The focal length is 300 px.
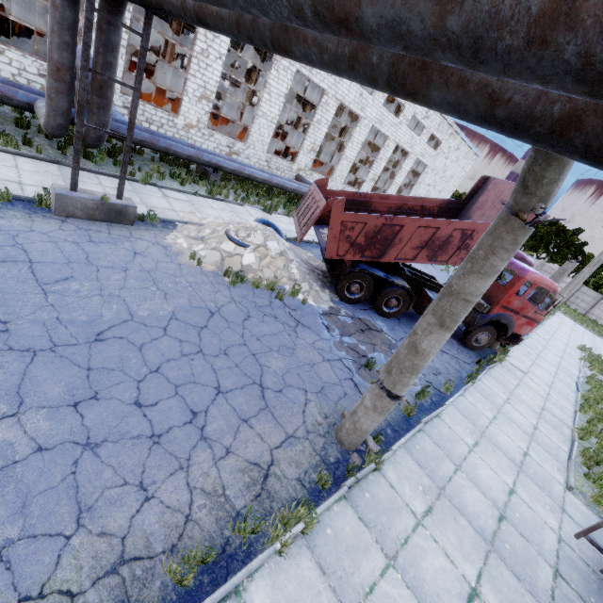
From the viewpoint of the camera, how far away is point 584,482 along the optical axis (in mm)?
8086

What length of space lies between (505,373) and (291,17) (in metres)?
13.8

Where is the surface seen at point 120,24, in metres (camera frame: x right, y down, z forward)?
(-3.68, -5.62, 6.11)

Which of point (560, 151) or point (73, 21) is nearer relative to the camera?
point (560, 151)

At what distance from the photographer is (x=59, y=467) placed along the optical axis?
345 centimetres

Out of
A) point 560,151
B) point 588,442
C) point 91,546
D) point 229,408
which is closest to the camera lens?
point 560,151

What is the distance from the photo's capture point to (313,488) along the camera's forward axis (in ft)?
15.1

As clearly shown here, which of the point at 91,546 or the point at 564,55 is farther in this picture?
the point at 91,546

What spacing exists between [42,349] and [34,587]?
9.74ft

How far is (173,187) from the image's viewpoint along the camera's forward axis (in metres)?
12.6

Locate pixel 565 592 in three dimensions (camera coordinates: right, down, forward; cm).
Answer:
(445, 489, 507)

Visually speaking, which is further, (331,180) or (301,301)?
(331,180)

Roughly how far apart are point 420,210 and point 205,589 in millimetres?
12400

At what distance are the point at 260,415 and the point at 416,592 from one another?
3.19 metres

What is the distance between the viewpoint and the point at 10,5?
33406 mm

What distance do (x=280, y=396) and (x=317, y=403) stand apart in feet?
2.72

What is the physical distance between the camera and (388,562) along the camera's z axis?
166 inches

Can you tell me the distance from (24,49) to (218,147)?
1073 cm

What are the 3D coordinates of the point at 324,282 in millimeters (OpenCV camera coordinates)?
(864, -723, 11281)

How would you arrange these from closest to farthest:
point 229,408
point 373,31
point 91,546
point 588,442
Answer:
point 373,31 < point 91,546 < point 229,408 < point 588,442

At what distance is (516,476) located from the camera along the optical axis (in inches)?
277

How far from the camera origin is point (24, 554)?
282 cm

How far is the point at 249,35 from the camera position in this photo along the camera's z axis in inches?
151
